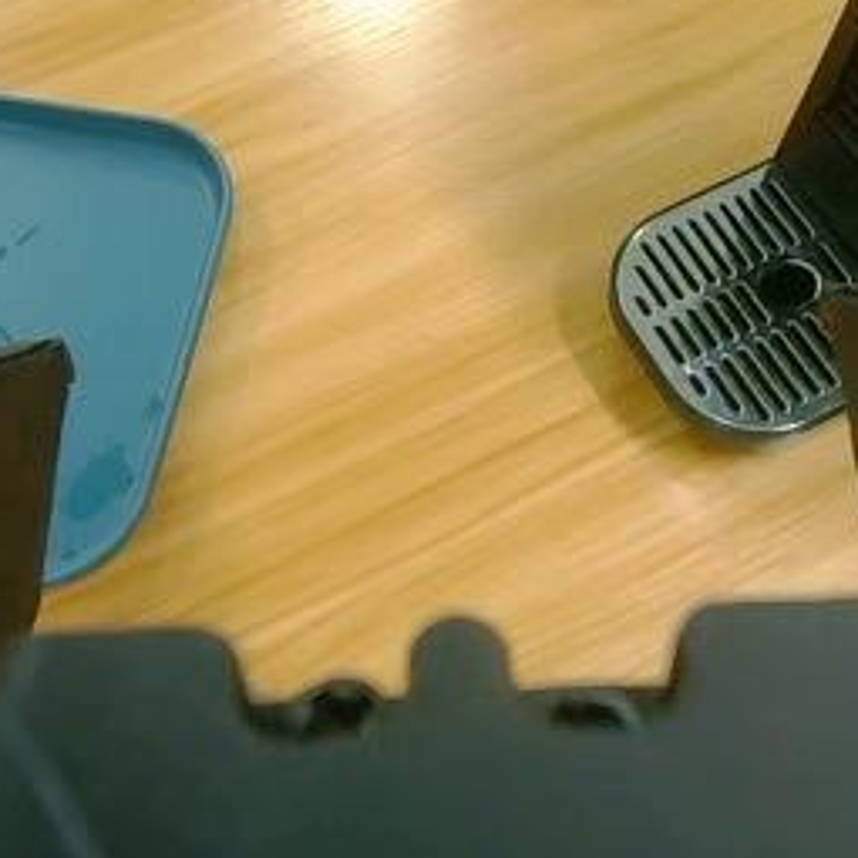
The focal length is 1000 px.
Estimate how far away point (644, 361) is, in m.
0.307
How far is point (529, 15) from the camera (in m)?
0.385
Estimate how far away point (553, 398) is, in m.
0.323
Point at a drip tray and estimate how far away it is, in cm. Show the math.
Location: (721, 277)
Endpoints: (688, 199), (803, 428)
Apparent size = sqrt((803 - 688)**2 + (428 - 199)**2) = 256 px
Physical size ~ 8.2 cm
Depth = focal length * physical size / apparent size = 1000 * 8.2 / 256 = 32.0 cm
